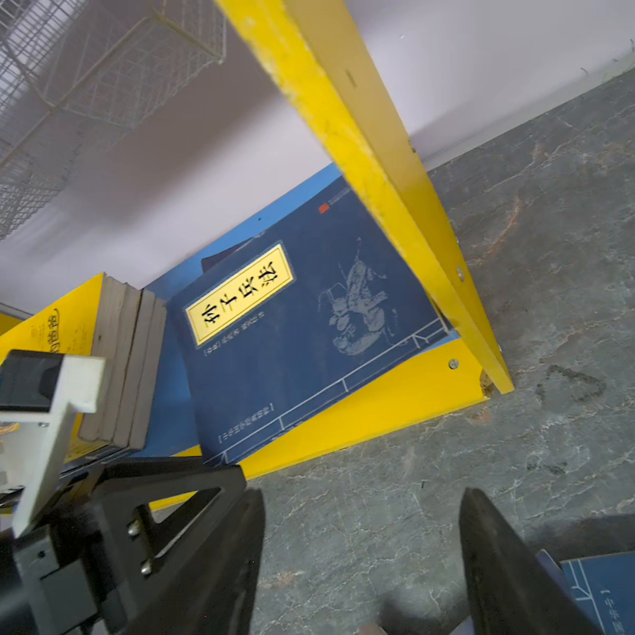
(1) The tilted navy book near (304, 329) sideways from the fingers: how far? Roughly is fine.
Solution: About 3 cm left.
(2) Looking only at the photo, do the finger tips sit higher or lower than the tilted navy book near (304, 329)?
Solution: The finger tips are lower in the photo.
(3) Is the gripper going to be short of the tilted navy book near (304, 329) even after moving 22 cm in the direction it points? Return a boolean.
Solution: false
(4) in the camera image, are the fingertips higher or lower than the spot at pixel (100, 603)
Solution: The fingertips are higher in the camera image.
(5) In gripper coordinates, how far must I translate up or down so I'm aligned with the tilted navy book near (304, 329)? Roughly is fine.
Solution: Go 3 cm down.
